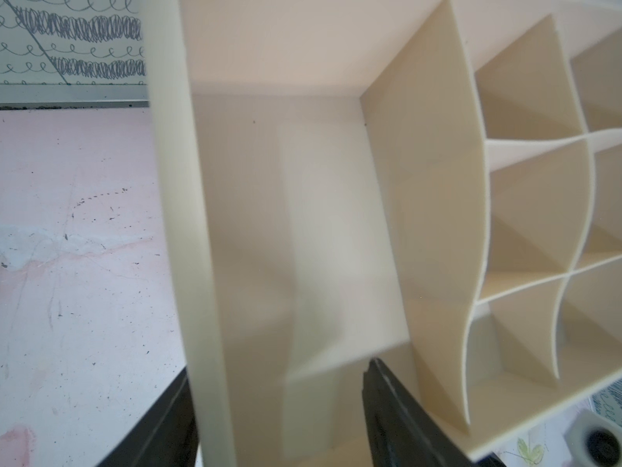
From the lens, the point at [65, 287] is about 251 mm away.
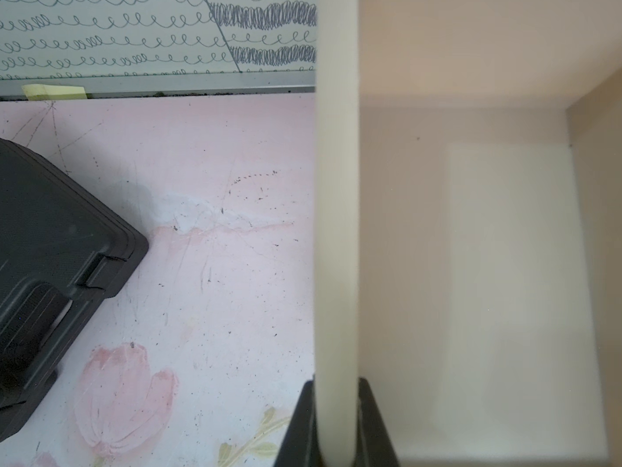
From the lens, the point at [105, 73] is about 408 mm away.
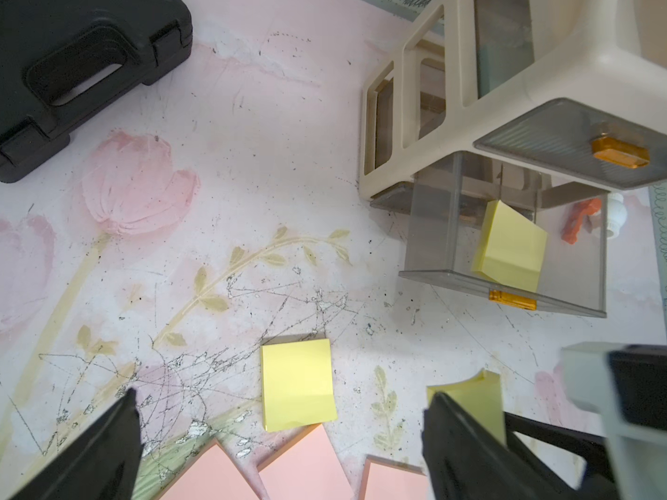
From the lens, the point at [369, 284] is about 401 mm away.
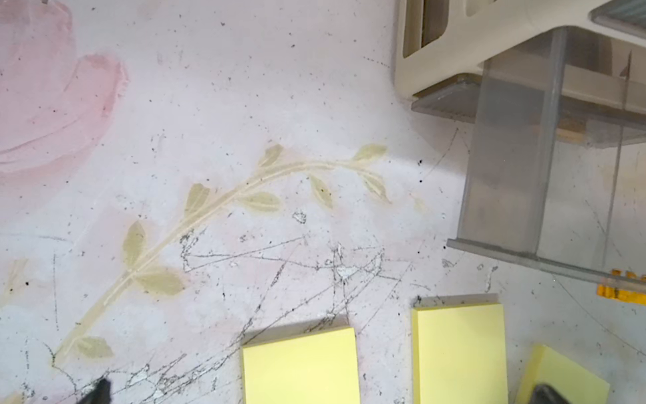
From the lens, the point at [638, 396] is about 413 mm away.
